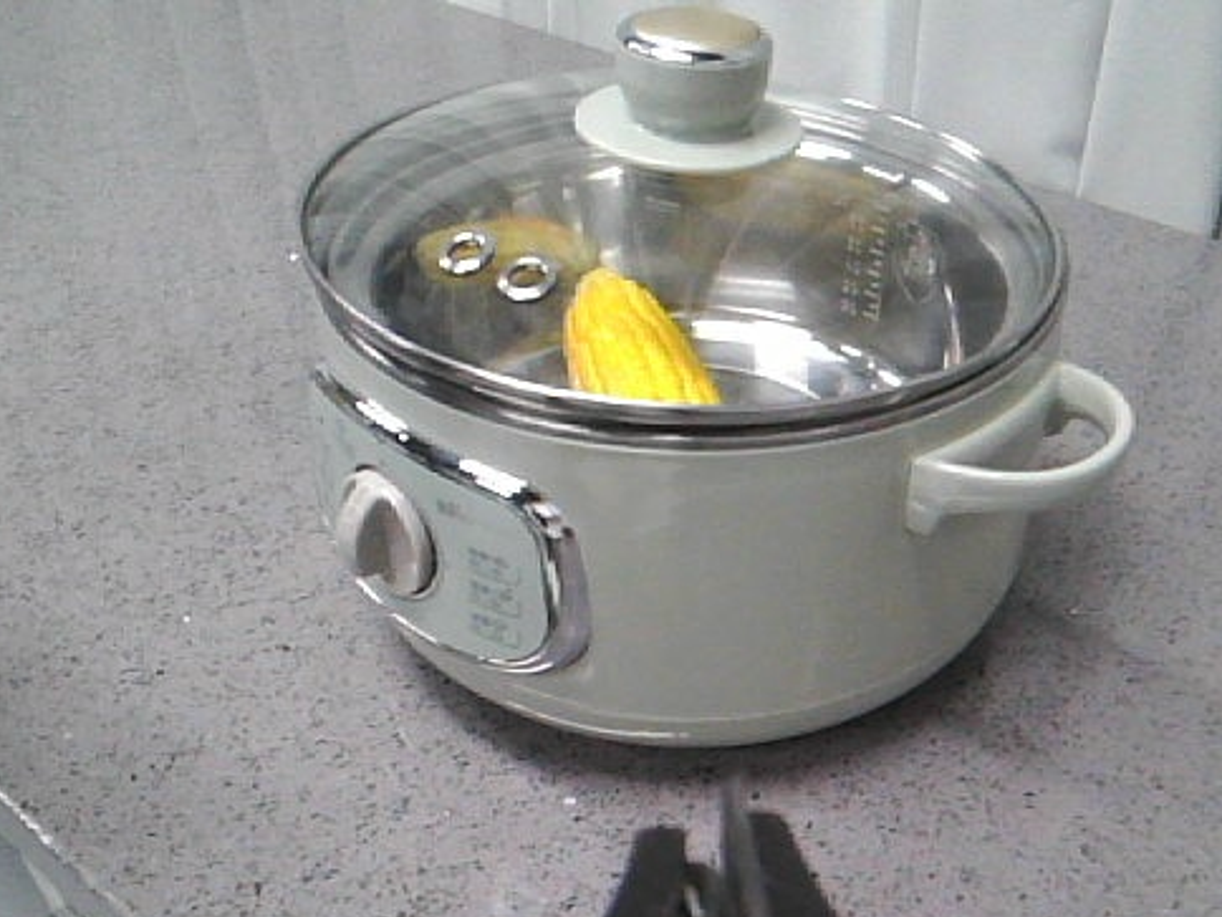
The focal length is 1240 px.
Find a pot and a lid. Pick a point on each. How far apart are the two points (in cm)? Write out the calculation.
Pot: at (753, 567), depth ≈ 33.8 cm
Lid: at (460, 228), depth ≈ 44.4 cm
Difference in the image plane ≈ 15.6 cm
Depth difference = 44.4 − 33.8 = 10.6 cm
Straight-line distance = √(difference in the image plane² + depth difference²) = √(15.6² + 10.6²) = 18.9 cm
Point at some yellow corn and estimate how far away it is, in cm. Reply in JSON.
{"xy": [629, 352], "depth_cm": 42.7}
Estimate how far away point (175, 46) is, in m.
0.918
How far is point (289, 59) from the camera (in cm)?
89.9
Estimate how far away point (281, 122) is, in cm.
81.4
